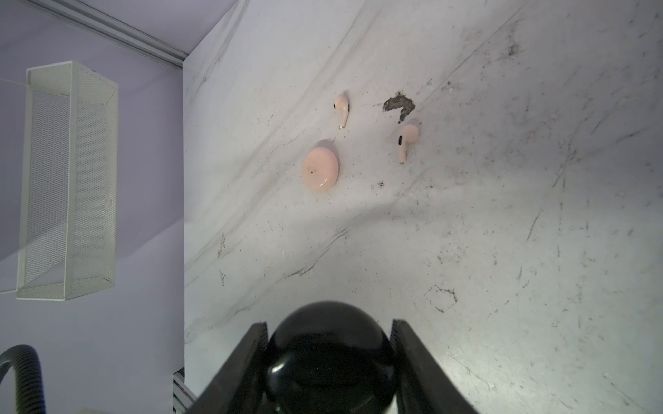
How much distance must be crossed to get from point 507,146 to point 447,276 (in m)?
0.106

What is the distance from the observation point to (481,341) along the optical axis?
0.180 metres

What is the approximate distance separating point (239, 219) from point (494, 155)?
1.182 ft

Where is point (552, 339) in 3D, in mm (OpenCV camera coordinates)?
(152, 87, 156)

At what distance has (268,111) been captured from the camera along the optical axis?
353 millimetres

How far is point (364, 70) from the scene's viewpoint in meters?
0.251

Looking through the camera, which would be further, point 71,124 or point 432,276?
point 71,124

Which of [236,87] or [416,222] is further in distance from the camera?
[236,87]

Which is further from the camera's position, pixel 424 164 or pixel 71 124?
pixel 71 124

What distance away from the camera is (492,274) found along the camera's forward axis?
17.7cm

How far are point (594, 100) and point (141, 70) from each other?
75.3 cm

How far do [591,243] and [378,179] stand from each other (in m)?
0.154

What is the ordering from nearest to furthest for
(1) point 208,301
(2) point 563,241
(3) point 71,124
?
(2) point 563,241 < (3) point 71,124 < (1) point 208,301

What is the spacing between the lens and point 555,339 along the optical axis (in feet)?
0.509

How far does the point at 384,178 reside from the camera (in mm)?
234

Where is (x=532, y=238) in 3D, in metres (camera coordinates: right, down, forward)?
(0.145, 0.024, 0.164)

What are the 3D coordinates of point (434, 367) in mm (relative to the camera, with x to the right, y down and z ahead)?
(31, 45, 68)

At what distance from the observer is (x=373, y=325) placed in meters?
0.088

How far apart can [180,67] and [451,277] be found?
74.5 centimetres

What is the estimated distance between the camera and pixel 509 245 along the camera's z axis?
17.2 cm

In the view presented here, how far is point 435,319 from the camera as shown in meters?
0.201

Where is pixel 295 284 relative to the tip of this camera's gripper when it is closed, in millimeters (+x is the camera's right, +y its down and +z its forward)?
(-43, 51, 214)

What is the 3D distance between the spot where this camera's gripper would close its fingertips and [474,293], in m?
0.147

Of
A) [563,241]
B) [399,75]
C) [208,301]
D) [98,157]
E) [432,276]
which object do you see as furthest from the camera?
[208,301]

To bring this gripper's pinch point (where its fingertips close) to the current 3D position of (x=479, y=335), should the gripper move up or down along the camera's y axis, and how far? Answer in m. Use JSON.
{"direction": "down", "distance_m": 0.047}

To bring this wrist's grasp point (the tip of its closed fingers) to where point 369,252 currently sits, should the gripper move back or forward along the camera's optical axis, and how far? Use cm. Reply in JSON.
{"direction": "forward", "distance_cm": 14.7}

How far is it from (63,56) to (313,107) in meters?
0.534
